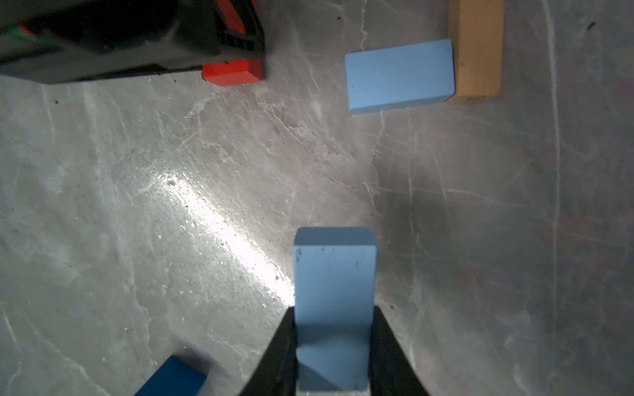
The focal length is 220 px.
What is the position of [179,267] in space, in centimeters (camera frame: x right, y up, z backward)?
(-9.8, -4.7, -15.3)

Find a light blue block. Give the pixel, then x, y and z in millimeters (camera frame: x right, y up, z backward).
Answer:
[335, 274], at (5, -25, -76)

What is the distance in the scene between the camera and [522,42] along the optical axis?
0.448ft

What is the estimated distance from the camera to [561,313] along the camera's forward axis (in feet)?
0.48

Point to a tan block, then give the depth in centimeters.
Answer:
(475,51), 12.4 centimeters

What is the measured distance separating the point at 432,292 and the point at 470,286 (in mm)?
25

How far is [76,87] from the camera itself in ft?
0.48

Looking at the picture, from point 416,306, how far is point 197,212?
0.16 metres

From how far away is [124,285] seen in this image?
15.5 centimetres

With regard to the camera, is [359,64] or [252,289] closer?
[359,64]

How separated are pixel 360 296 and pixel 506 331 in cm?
14.2

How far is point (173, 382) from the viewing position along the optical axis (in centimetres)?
14.6

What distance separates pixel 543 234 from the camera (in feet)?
0.47

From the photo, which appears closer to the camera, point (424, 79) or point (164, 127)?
point (424, 79)

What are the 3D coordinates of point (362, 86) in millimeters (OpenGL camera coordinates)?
(24, 58, -127)

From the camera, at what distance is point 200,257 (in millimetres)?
152

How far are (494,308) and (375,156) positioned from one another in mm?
124

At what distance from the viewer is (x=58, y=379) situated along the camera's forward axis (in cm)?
16.1
